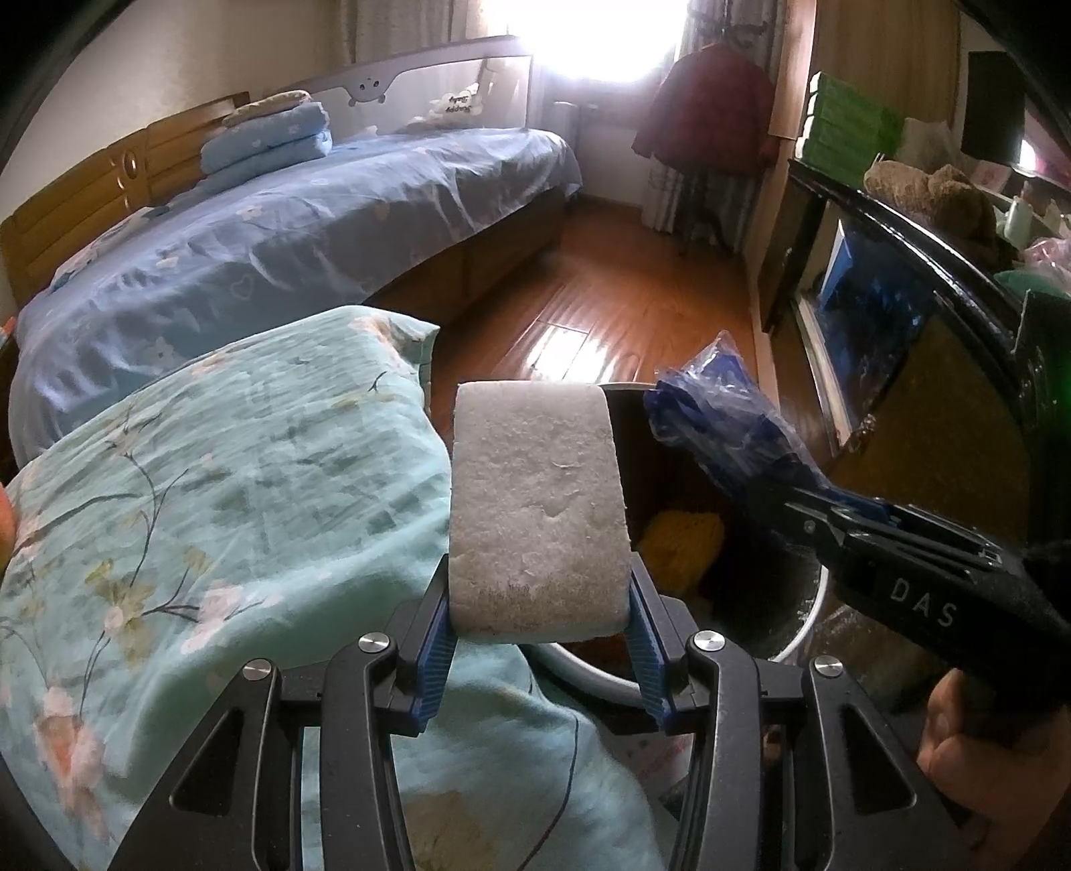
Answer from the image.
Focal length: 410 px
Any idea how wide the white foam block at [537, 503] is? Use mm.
To fit around the white foam block at [537, 503], the fingers should spread 45 millimetres.
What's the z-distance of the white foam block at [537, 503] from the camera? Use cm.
The distance from the camera to the white foam block at [537, 503] is 10.2 centimetres.
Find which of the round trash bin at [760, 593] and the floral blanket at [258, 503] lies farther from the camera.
Out of the round trash bin at [760, 593] and the floral blanket at [258, 503], the one further from the camera is the round trash bin.
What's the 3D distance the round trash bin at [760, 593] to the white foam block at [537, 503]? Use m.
Measured in 3D, the distance from the round trash bin at [760, 593] to the white foam block at [537, 503] is 0.207 metres.
